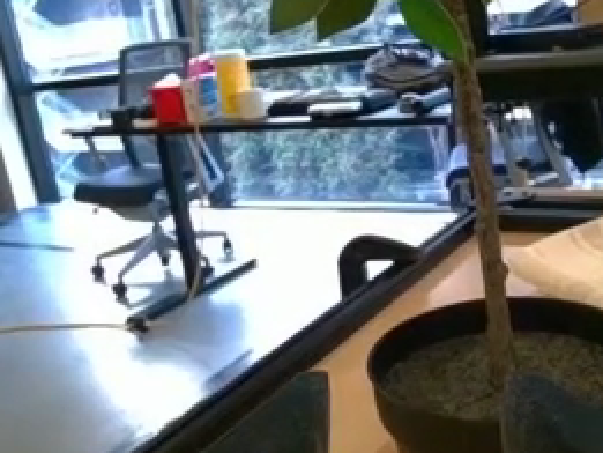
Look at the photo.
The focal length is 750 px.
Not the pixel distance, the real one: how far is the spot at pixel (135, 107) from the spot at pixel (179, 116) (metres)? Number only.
0.330
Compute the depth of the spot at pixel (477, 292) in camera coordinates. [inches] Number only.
25.1
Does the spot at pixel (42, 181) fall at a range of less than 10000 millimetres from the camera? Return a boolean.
true
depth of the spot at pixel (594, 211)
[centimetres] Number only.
76.6
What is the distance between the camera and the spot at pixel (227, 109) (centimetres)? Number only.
267.0
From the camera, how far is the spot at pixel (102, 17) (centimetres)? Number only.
437.1
